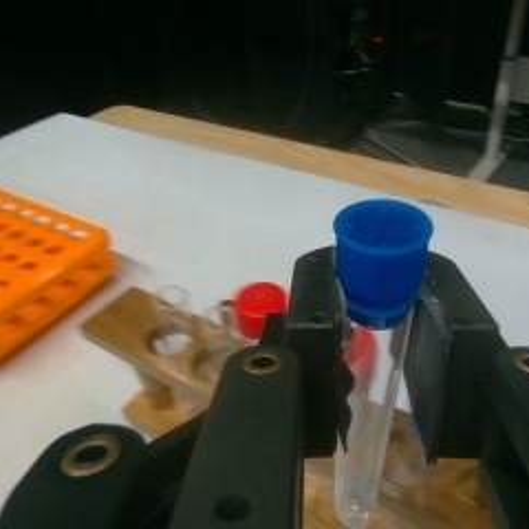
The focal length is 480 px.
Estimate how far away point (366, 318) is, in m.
0.079
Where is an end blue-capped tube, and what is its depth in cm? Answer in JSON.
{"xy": [384, 230], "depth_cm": 7.7}
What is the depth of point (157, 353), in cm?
22.1
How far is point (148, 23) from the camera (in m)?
1.577
